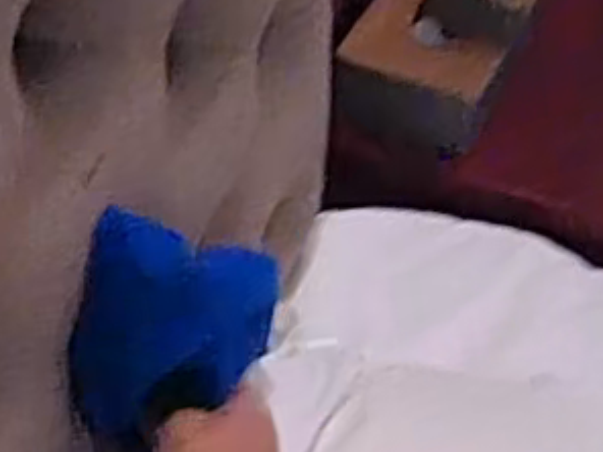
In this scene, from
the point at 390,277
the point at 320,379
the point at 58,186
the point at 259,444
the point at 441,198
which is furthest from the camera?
the point at 441,198

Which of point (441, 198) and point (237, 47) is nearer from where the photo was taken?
point (237, 47)

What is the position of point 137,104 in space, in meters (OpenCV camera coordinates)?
(-0.069, -0.051, 0.481)

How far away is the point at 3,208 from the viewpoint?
1.301 feet

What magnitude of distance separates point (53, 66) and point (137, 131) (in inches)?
3.33

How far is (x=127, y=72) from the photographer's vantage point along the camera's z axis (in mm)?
462

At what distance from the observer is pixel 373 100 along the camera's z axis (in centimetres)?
108.0

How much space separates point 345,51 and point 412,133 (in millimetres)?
136

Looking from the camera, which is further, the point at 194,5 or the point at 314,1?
the point at 314,1

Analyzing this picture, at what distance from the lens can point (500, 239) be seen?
93.9cm

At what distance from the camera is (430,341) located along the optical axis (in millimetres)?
883

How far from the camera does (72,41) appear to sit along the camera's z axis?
41.5cm

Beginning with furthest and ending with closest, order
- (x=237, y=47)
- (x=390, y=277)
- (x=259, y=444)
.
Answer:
(x=390, y=277)
(x=237, y=47)
(x=259, y=444)

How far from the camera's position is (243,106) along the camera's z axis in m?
0.626

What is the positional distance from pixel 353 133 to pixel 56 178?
26.85 inches

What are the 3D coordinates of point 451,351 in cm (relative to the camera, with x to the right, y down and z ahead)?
(11.4, 9.5, 87.7)

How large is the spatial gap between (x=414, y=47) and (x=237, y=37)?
0.420m

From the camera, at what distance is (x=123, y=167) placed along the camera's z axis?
47.8 centimetres

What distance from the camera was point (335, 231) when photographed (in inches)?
36.38

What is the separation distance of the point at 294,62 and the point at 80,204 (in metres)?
0.283

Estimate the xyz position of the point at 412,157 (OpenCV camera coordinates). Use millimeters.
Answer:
(104, -64, 1071)

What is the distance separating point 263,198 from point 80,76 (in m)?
0.306

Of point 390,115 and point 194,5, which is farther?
point 390,115
